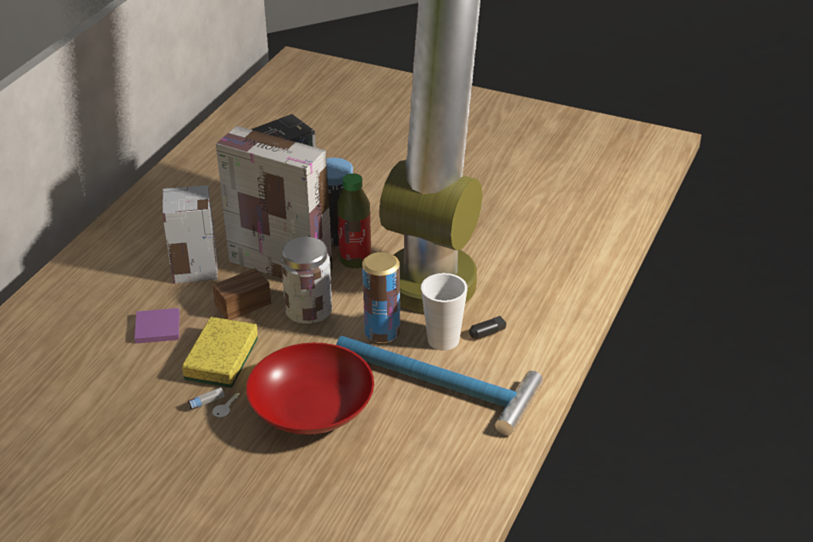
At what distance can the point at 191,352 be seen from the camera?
182.2 centimetres

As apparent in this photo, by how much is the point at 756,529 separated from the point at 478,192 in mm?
1217

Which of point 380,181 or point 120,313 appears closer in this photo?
point 120,313

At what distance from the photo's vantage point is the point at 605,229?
2099 millimetres

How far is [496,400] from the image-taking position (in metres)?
1.76

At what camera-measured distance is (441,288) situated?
6.094 ft

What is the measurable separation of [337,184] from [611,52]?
2.58 metres

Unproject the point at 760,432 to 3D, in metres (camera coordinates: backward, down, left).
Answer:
(-2.917, 0.369, -0.810)

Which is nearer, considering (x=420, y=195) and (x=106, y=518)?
(x=106, y=518)

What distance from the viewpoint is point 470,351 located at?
1861mm

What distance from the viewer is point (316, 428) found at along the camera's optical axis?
1.68m

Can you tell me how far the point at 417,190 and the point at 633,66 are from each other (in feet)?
8.58

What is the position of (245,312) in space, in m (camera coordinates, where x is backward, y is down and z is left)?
(-1.932, 0.064, 0.245)

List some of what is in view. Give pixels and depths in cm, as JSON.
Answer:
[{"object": "block", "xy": [241, 294], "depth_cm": 190.8}, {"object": "cup", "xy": [444, 309], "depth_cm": 180.6}]

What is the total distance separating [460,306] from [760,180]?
216.7 cm

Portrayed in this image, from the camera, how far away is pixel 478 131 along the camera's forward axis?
7.695ft

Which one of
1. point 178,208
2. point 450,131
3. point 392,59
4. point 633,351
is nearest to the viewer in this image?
point 450,131

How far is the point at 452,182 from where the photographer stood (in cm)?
183.7
